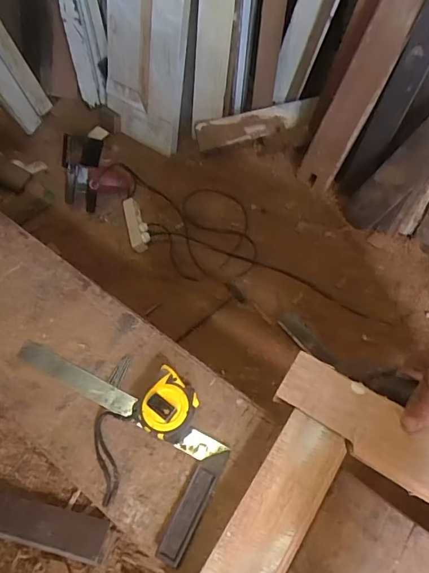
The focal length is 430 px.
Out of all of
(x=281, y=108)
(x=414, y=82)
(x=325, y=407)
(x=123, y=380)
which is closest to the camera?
(x=325, y=407)

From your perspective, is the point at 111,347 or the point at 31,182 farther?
the point at 31,182

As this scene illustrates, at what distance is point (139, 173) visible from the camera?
5.397 feet

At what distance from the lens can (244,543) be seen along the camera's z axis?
0.432 metres

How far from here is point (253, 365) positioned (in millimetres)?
1230

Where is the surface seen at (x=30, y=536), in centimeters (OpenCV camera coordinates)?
(-37.4, 50.7, 87.3)

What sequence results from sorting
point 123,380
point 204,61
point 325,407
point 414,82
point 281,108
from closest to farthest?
1. point 325,407
2. point 123,380
3. point 414,82
4. point 204,61
5. point 281,108

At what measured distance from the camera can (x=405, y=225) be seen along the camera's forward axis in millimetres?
1382

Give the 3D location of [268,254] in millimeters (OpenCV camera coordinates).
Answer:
(176, -104, 1408)

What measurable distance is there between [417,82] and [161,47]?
0.771 meters

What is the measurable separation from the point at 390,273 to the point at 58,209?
1.111 metres

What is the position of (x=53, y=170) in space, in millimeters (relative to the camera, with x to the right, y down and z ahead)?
(-619, -446, 1655)

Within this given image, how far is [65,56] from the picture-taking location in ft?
5.220

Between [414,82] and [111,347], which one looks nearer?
[111,347]

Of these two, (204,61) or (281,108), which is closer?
(204,61)

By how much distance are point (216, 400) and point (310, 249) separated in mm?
953

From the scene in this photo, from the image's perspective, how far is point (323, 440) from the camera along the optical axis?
46.8cm

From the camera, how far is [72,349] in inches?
22.25

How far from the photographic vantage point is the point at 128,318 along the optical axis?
22.81 inches

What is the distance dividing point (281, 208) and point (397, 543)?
117.1cm

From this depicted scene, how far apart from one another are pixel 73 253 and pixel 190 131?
0.619 metres

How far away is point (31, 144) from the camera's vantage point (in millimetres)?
1624

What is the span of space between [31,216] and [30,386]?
1.021 meters
